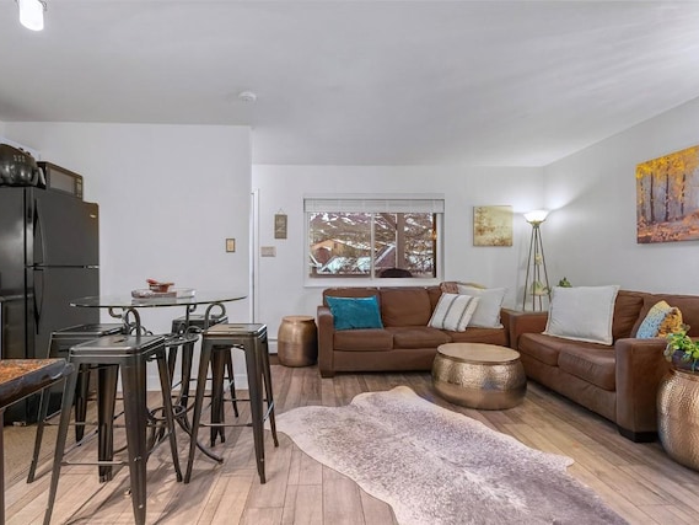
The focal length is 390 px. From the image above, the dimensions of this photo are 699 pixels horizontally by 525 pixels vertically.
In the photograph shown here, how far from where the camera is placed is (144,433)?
1.64 metres

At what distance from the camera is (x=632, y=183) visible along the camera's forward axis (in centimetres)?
370

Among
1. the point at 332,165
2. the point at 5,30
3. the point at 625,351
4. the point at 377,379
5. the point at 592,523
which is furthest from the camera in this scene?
the point at 332,165

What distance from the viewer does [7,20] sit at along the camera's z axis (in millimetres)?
1951

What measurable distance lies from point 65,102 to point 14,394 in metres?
3.12

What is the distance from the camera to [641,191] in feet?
11.6

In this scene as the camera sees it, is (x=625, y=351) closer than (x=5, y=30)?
No

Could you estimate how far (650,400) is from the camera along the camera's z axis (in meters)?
2.45

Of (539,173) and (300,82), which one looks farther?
(539,173)

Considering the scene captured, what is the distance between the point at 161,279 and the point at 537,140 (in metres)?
3.99

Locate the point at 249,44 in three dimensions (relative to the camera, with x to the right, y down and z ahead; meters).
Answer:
(-0.58, -1.27, 2.23)

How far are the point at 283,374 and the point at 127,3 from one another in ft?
10.6

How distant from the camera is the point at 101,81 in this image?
261 centimetres

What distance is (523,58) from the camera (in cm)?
243

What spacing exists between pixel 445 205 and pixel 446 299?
4.69ft

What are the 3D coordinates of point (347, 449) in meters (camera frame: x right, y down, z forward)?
(-0.02, 1.12, 2.32)

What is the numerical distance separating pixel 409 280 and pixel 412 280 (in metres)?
0.03

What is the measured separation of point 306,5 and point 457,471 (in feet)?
8.24

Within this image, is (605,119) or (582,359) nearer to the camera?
(582,359)

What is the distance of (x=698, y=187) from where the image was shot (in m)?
3.02

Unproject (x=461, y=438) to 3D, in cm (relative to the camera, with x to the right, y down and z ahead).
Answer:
(70, 111, 245)

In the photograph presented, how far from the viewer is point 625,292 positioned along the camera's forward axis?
3457 mm

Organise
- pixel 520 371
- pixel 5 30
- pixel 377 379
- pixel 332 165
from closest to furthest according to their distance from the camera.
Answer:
1. pixel 5 30
2. pixel 520 371
3. pixel 377 379
4. pixel 332 165
